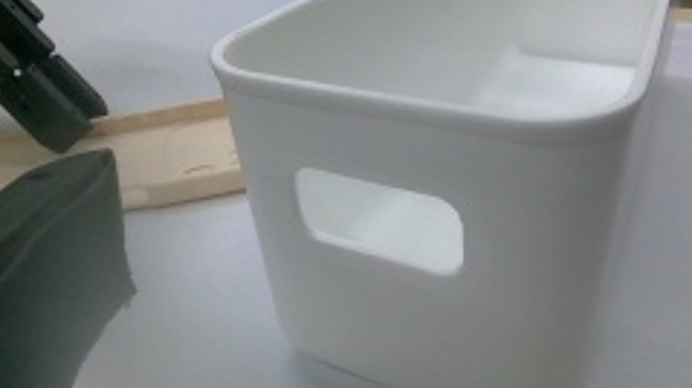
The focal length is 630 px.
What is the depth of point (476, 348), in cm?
14.9
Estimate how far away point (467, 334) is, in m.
0.15
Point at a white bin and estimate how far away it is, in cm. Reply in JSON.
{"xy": [383, 137], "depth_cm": 12.5}
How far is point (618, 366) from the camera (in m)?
0.19
